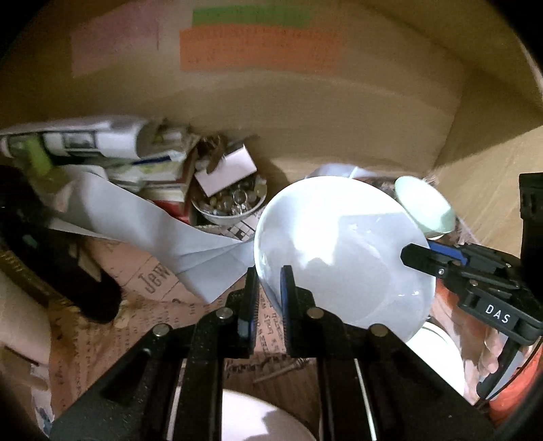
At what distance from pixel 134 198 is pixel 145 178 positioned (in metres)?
0.025

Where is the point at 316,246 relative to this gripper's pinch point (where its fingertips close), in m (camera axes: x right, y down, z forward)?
(0.041, -0.010, 0.052)

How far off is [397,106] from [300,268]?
321 millimetres

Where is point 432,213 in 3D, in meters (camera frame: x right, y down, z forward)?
(0.326, -0.010, 0.329)

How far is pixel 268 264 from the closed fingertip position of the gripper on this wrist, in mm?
14

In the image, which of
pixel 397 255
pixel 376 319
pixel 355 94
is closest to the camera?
pixel 376 319

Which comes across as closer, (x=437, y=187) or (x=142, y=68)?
(x=142, y=68)

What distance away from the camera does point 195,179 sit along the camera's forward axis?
0.247 m

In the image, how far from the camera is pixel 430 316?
199mm

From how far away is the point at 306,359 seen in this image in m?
0.173

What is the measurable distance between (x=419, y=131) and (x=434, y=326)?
350 mm

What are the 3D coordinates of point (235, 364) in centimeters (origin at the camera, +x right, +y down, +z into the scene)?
(-3.5, 14.3, 16.5)

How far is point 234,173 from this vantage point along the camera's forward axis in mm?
247

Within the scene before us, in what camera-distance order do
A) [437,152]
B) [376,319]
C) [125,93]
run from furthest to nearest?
1. [437,152]
2. [125,93]
3. [376,319]

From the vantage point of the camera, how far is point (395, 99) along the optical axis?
0.863 feet

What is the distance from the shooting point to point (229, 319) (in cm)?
7.5

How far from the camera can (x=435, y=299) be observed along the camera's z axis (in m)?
0.218

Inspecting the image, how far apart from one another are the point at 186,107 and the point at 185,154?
0.331 feet

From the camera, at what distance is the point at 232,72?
217 mm

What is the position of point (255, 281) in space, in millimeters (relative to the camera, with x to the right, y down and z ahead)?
(-8, 33, 106)

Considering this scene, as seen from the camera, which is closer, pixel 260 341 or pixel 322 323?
pixel 322 323

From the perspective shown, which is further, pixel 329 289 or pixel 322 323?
pixel 329 289

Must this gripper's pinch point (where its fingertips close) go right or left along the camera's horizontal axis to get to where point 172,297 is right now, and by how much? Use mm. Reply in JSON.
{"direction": "left", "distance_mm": 106}

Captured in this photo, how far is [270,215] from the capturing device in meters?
0.160

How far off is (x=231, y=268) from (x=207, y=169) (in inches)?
4.58

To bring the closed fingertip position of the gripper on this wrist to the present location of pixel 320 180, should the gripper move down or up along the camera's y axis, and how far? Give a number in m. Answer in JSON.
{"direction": "up", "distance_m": 0.069}

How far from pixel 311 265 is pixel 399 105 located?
0.318m
